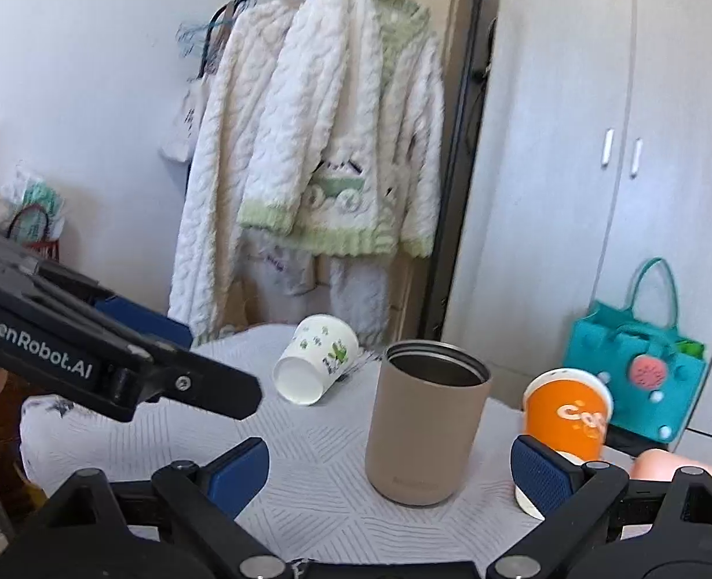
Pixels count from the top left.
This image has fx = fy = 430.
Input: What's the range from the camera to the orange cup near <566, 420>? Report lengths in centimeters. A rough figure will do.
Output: 30
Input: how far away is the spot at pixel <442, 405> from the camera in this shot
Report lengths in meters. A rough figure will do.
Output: 0.25
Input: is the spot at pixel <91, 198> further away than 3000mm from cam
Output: Nope.
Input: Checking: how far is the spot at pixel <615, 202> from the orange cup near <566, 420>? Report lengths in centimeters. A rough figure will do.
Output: 76
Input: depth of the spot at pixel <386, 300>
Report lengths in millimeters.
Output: 1209
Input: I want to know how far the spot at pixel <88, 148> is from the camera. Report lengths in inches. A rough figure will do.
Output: 45
